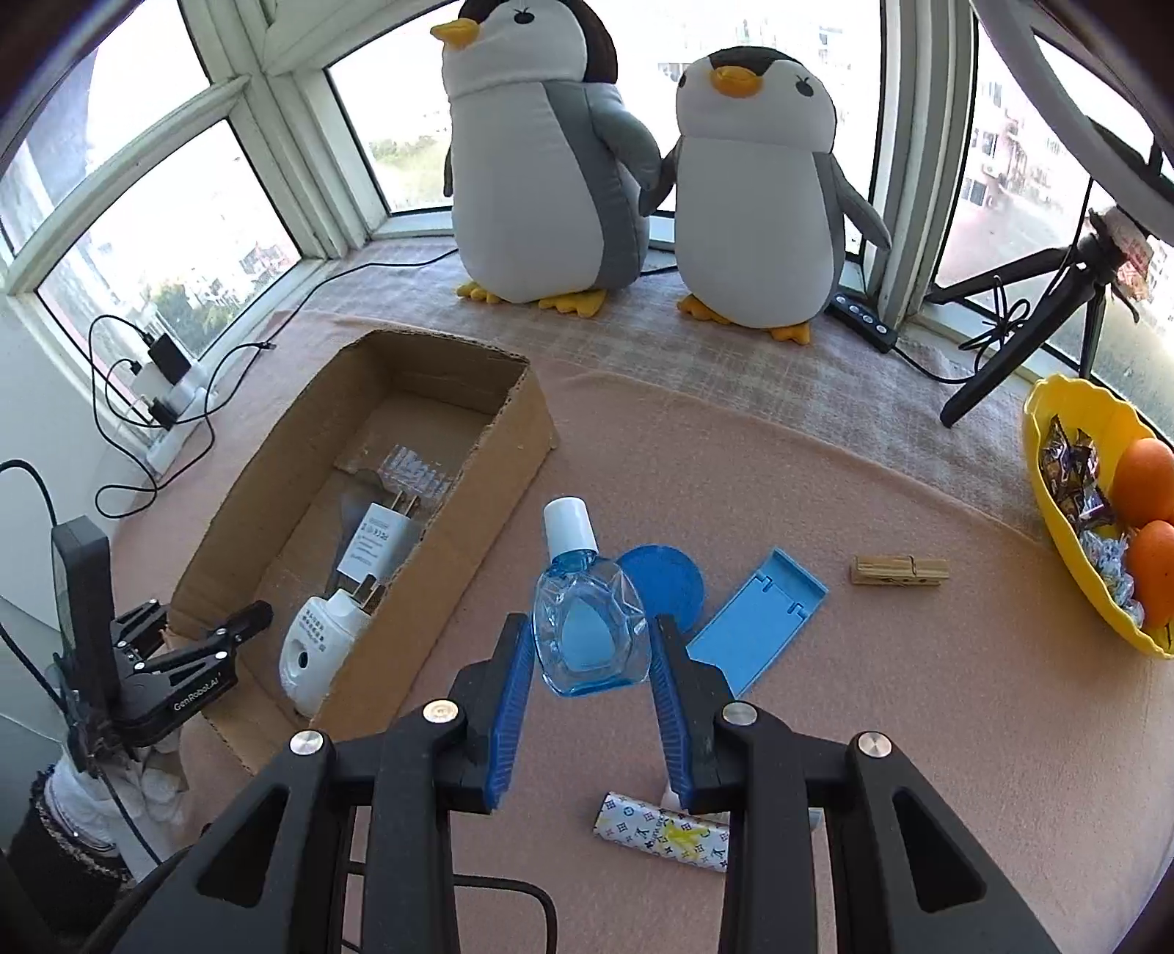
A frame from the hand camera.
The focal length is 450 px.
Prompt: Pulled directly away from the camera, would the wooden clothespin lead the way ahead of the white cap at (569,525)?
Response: yes

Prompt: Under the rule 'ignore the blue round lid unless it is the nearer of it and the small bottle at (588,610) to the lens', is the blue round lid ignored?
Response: yes

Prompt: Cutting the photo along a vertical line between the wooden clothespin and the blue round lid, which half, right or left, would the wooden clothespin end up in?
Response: right

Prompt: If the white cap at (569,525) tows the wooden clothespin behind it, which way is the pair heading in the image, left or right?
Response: left

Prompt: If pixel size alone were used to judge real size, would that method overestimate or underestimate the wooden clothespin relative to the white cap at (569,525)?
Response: underestimate

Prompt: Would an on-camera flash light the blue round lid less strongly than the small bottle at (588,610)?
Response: yes

